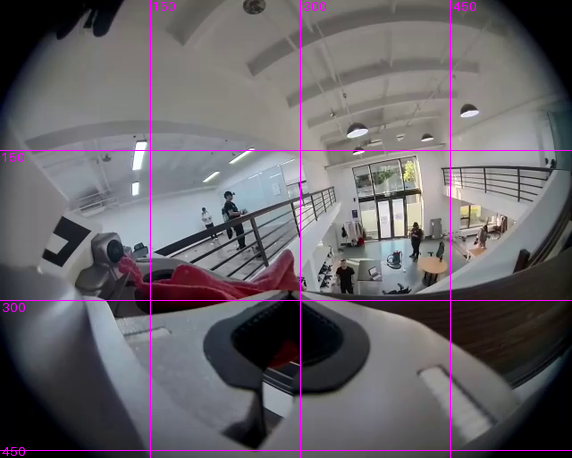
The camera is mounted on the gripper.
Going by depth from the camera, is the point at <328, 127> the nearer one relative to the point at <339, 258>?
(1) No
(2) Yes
2
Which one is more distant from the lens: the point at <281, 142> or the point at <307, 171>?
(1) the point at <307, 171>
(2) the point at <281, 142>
1
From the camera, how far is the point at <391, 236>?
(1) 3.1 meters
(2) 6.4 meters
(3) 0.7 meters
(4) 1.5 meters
2
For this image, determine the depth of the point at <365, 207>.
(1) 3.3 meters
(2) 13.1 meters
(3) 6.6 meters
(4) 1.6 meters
3
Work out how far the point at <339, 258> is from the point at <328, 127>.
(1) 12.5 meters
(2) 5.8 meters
2
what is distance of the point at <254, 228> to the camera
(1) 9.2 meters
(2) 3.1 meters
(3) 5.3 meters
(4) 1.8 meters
4
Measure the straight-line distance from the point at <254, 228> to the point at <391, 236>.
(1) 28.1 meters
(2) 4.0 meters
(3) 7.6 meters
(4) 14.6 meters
3
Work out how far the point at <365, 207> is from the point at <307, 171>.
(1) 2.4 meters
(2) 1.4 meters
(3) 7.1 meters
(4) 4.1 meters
4
